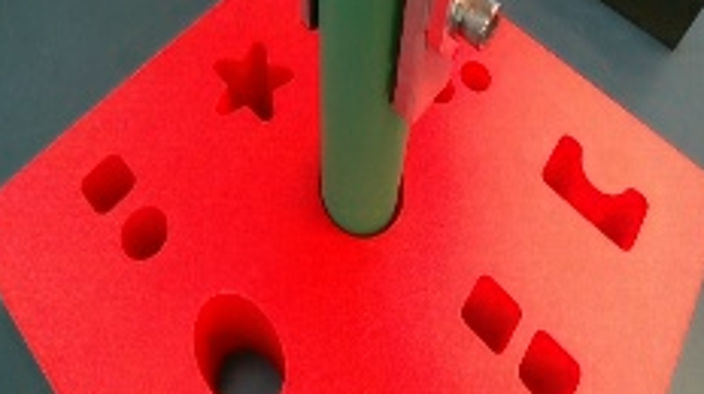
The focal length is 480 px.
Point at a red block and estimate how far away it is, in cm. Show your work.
Position in the image: (508, 350)
Endpoints: (25, 173), (667, 386)
Size in pixels = sqrt((667 - 25)^2 + (386 - 173)^2) = 676 px
True size ≈ 25.2 cm
Depth = focal length * true size / size in pixels = 480 * 25.2 / 676 = 17.9 cm
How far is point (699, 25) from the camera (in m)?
0.326
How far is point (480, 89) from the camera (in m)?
0.236
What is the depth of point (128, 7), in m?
0.308
